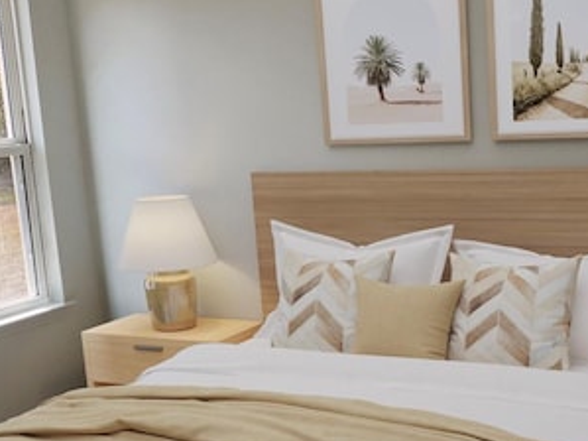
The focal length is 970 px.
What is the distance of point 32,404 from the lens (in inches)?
174

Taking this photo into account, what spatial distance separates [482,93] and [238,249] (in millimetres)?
1336

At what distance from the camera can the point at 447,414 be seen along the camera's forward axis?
2620 millimetres

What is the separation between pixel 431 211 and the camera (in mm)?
3824

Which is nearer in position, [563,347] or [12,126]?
[563,347]

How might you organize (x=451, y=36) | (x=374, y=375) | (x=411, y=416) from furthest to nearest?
1. (x=451, y=36)
2. (x=374, y=375)
3. (x=411, y=416)

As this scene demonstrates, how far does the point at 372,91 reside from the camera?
3.94 m

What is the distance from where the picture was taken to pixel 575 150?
11.7 feet

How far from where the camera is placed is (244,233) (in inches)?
172

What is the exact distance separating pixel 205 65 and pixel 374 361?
5.76 feet

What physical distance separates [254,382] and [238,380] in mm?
73

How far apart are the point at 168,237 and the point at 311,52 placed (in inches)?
38.6

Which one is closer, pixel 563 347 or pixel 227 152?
pixel 563 347

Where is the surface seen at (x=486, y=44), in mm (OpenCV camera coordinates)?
(735, -670, 3680)

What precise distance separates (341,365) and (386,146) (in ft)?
3.76

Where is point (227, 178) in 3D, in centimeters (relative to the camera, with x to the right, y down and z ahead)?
(-29, -18, 437)

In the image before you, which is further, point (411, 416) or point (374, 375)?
point (374, 375)

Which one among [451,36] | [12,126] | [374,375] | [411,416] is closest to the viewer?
[411,416]

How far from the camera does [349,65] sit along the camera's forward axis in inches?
157

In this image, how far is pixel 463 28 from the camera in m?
3.70

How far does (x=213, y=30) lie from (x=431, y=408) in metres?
2.22

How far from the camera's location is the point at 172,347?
411 cm

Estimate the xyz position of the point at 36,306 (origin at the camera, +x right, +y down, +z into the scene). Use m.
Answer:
(-1.17, 0.40, 4.55)
